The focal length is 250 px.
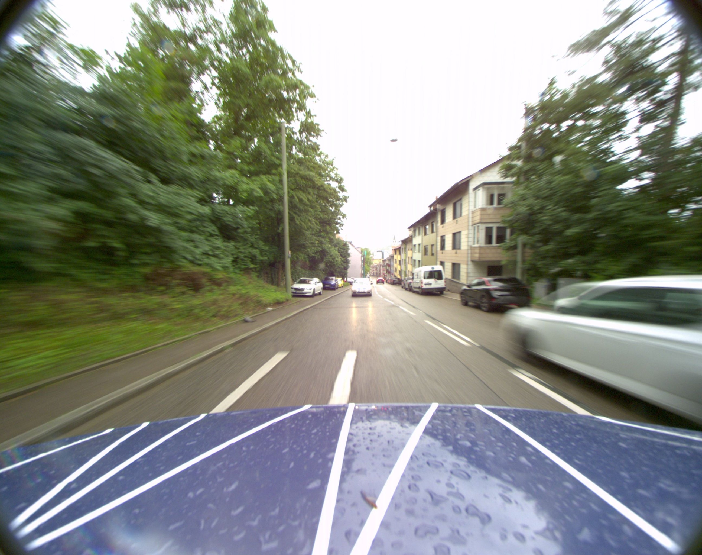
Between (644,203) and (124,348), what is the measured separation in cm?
1515

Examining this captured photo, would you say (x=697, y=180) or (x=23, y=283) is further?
(x=697, y=180)

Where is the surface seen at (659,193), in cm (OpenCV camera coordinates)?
(984, -277, 788)

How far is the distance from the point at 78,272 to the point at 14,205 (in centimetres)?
204

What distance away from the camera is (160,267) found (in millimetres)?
7735

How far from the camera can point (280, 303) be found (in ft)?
42.0

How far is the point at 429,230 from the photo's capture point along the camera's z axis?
106 ft

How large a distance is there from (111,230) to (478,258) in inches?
764

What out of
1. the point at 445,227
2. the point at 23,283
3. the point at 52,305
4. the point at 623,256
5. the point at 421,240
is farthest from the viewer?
the point at 421,240

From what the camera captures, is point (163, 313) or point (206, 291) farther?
point (206, 291)

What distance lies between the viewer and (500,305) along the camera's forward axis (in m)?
9.96

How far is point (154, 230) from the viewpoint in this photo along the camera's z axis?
264 inches

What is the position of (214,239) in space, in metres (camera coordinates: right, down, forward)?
(-6.48, -1.93, 11.59)

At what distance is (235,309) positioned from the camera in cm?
877

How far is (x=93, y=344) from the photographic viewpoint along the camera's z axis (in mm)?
4847

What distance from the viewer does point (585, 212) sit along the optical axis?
981cm

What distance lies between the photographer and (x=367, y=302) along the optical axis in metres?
16.8

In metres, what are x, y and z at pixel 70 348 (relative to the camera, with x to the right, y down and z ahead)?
(-5.40, 1.30, 4.72)

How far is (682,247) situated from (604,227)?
2.77 meters

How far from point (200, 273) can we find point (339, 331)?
19.2 feet

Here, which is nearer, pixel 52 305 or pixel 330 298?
pixel 52 305

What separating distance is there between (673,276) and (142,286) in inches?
587

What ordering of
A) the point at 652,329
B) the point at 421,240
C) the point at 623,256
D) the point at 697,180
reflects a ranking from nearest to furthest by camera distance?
the point at 652,329 < the point at 697,180 < the point at 623,256 < the point at 421,240
